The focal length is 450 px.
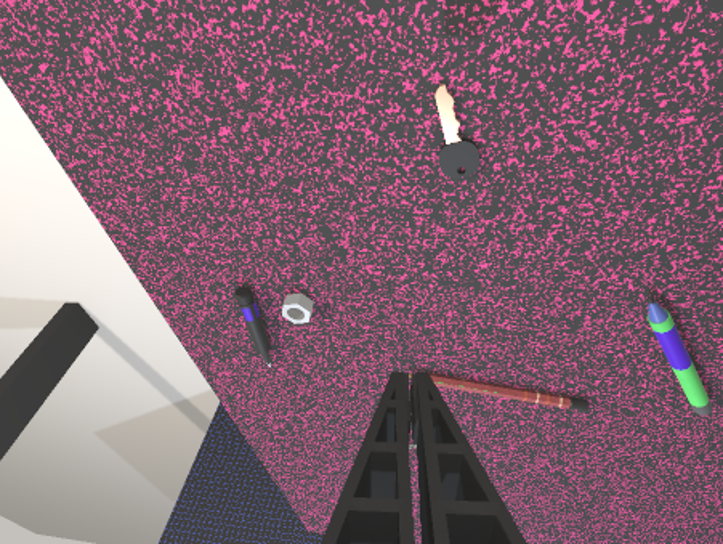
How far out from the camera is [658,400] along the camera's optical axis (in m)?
0.321

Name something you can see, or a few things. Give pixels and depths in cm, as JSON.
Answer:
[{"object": "key", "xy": [454, 145], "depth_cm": 21.0}, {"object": "nut", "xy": [295, 313], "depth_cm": 31.4}, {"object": "marker", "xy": [254, 321], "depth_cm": 31.9}, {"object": "pencil", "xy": [510, 392], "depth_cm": 33.3}]

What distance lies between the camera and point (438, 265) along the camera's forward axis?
267mm

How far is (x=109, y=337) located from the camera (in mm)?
1734

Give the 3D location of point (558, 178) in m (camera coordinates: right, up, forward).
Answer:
(0.095, 0.045, 0.216)

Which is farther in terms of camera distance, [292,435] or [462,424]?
[292,435]

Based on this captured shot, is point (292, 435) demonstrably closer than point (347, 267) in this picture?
No

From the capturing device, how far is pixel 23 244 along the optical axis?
1.430 m

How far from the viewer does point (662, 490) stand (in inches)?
16.23

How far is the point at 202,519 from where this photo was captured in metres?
1.439

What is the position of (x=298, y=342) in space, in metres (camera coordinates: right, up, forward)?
(-0.048, -0.055, 0.346)

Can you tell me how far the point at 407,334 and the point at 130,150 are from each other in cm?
20.6

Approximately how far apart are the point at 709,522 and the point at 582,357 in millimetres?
315

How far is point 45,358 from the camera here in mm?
1472

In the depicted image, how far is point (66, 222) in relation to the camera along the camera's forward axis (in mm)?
1325

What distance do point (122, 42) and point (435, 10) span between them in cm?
14.0

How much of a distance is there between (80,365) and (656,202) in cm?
222.4

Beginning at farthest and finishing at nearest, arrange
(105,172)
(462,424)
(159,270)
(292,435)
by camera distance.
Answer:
(292,435), (462,424), (159,270), (105,172)
